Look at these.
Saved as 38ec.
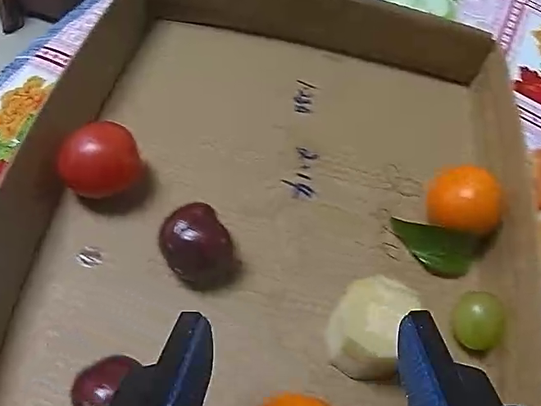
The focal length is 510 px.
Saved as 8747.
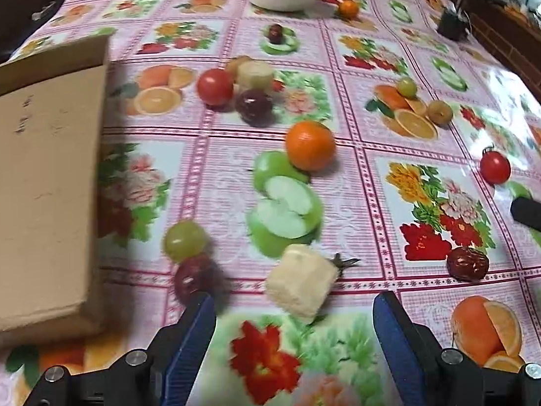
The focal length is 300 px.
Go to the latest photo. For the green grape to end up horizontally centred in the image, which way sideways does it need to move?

Right.

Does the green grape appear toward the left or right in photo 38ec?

Right.

